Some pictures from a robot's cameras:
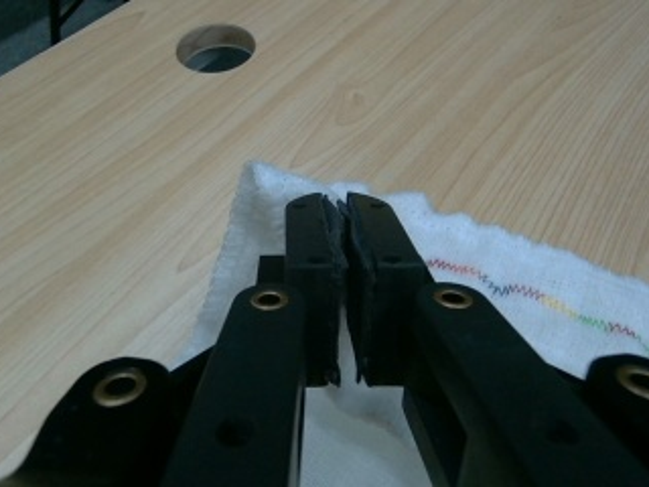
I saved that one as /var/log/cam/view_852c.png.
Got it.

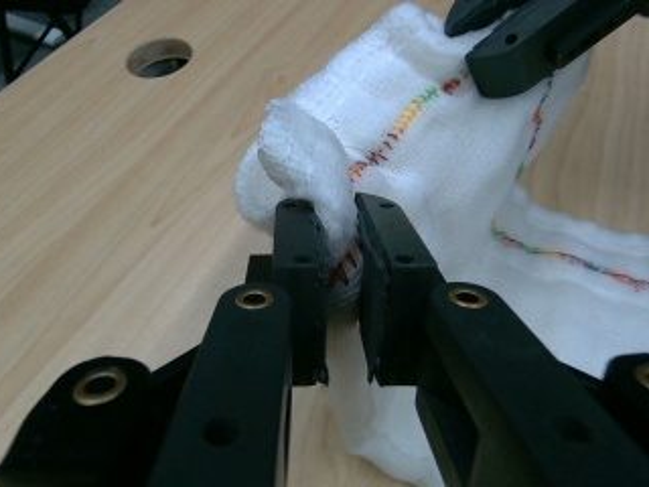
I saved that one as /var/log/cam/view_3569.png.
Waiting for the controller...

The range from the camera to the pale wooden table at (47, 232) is 23.6 centimeters.
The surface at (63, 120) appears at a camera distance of 28.7 centimeters.
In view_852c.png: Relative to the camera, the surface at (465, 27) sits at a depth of 28.9 centimeters.
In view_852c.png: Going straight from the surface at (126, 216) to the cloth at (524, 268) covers 18.3 centimeters.
